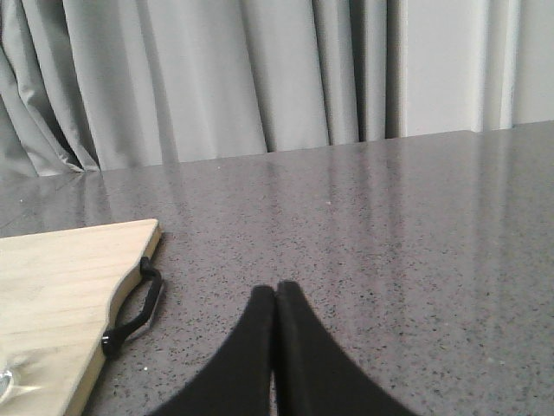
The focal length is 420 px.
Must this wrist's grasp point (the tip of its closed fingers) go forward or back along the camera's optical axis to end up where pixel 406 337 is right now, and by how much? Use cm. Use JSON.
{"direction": "forward", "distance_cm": 14.2}

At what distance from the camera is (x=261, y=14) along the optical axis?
685 mm

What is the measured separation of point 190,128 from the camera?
0.752 meters

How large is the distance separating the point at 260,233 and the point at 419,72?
44.6 cm

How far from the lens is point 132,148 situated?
752 millimetres

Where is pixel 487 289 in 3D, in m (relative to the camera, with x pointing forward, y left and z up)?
(0.297, -0.144, -0.062)

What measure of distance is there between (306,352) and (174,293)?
0.898 ft

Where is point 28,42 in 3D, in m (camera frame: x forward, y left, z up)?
(0.658, 0.388, 0.241)

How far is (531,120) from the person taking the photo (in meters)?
0.729

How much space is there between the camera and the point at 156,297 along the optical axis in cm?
31.5

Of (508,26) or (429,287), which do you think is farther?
(508,26)

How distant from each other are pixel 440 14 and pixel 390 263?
0.504 meters

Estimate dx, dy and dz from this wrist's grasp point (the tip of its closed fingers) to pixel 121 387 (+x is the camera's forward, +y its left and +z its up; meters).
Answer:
(0.127, 0.091, -0.076)

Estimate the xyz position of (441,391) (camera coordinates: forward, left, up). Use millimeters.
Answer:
(219, -82, -98)

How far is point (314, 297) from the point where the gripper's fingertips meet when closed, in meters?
0.196

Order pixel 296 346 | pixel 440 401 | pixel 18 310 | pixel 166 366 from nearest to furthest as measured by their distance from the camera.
pixel 296 346 < pixel 440 401 < pixel 166 366 < pixel 18 310

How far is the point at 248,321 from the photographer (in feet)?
0.302

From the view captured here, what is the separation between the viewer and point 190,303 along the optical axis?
31.8 cm

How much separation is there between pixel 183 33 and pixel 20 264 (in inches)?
18.12

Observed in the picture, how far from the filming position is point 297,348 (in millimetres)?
81

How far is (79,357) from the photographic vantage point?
0.244 m

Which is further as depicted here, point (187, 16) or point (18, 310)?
point (187, 16)

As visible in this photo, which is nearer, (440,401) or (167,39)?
(440,401)

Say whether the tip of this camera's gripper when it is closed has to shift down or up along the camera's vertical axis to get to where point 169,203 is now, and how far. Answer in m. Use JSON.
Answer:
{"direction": "up", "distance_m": 0.026}

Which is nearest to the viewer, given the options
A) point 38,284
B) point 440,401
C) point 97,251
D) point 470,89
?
point 440,401

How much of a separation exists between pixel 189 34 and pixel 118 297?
49.4 cm

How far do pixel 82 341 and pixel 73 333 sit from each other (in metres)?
0.014
